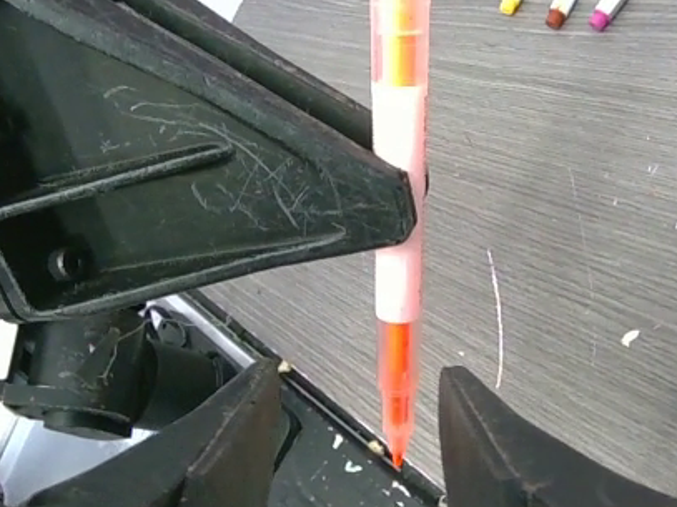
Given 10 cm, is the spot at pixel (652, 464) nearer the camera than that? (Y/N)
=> N.
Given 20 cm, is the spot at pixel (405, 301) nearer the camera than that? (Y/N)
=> Y.
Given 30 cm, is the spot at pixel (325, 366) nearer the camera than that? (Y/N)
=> N.
